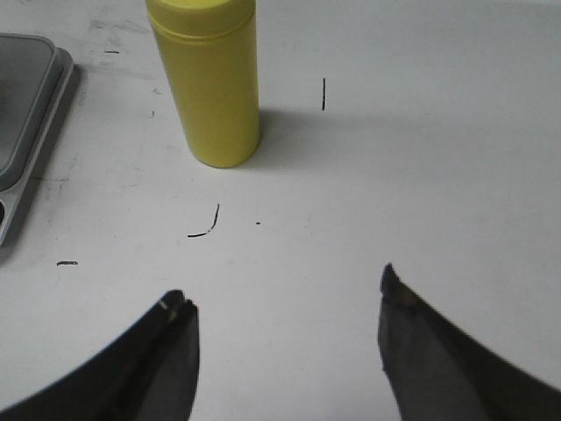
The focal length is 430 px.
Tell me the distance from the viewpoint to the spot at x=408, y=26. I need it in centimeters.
About 44.4 cm.
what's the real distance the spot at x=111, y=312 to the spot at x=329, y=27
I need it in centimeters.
About 33.5 cm.
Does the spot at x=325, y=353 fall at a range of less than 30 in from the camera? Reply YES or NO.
YES
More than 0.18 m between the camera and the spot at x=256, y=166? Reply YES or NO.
YES
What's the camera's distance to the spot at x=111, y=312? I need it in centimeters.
Depth: 31.3 cm.
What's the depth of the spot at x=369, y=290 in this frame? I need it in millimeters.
The spot at x=369, y=290 sits about 323 mm away.
